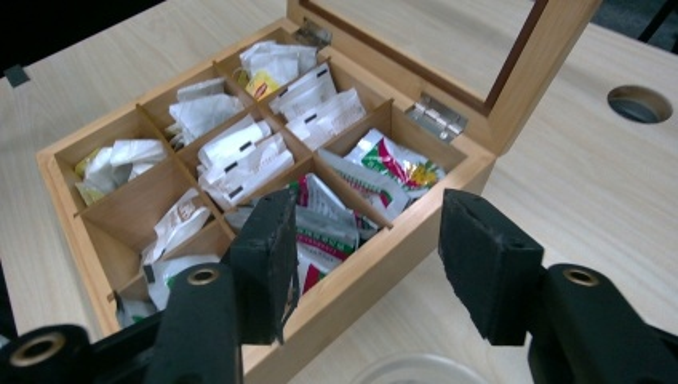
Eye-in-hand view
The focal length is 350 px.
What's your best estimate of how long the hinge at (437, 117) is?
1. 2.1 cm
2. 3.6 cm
2.
